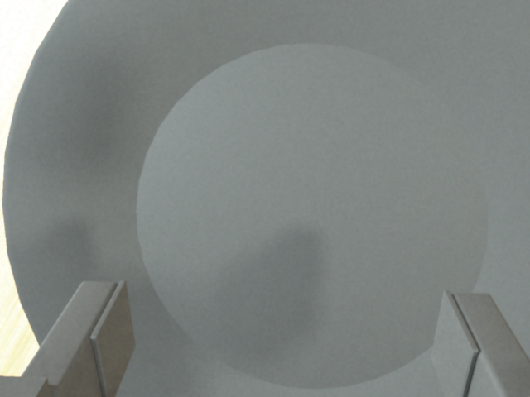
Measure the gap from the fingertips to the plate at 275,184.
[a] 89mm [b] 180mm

[a]

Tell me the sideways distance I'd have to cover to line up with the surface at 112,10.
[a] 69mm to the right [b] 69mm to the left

[b]

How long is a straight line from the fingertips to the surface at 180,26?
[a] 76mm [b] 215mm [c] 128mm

[c]

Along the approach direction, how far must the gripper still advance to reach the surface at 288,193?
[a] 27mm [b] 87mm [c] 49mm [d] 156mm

[b]

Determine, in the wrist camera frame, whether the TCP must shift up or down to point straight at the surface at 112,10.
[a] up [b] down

[a]

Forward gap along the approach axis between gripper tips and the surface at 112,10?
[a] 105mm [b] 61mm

[a]

